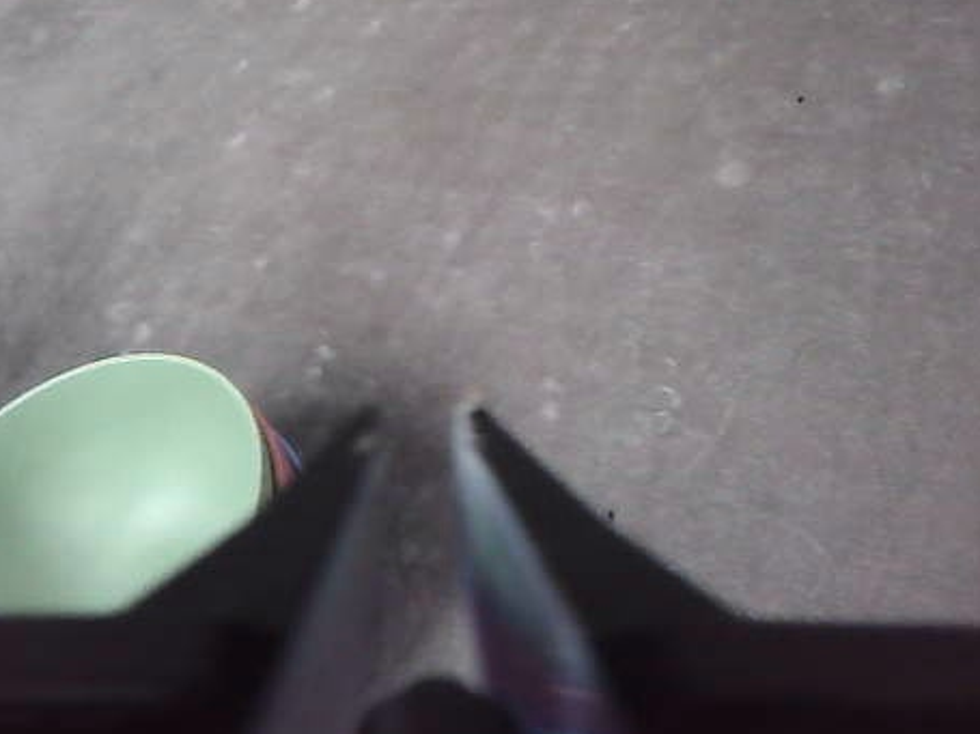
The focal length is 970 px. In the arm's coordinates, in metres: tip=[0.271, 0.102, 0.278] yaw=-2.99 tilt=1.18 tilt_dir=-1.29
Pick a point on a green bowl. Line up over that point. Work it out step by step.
Green bowl: at (72, 487)
Going straight down, the gripper lands: below the picture
Gap right in the picture ≈ -0.212 m
Gap up in the picture ≈ 0.148 m
Picture right, in the arm's axes = (cos(yaw), sin(yaw)) = (cos(-2.99), sin(-2.99)) = (-0.989, -0.151)
Picture up, in the arm's axes = (-sin(yaw), cos(yaw)) = (0.151, -0.989)
Move = gap right × picture right + gap up × picture up = -0.212 × (-0.989, -0.151) + 0.148 × (0.151, -0.989) = (0.232, -0.114) m
Goal = tip + move = (0.271, 0.102) + (0.232, -0.114) = (0.503, -0.012) m
Distance to move = √(0.232² + (-0.114)²) = 0.258 m
Already lined up (within 0.02 m)? 0.258 ≥ 0.02, so no
